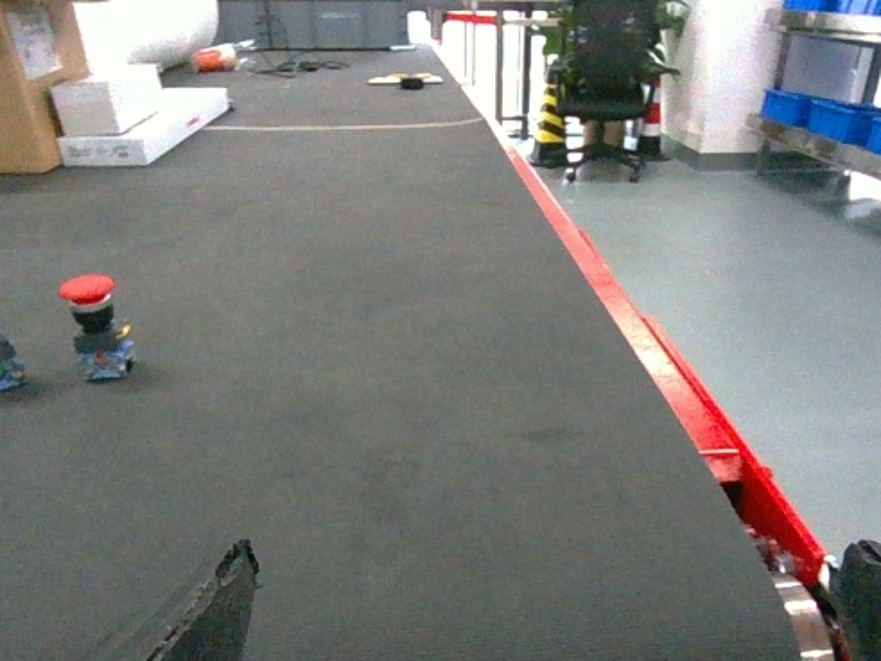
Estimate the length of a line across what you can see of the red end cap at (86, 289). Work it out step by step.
Real size ≈ 3.8 cm
Opposite edges: (60, 289), (113, 289)
Size in the image = 113 - 60 = 53 px
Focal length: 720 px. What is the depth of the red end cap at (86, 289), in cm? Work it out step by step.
Depth = focal length × real size / size in the image = 720 × 3.8 / 53 = 51.6 cm
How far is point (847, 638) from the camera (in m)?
0.098
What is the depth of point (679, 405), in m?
0.565
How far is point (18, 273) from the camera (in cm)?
79.1
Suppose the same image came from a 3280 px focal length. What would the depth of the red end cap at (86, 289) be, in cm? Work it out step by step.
Depth = focal length × real size / size in the image = 3280 × 3.8 / 53 = 235.2 cm
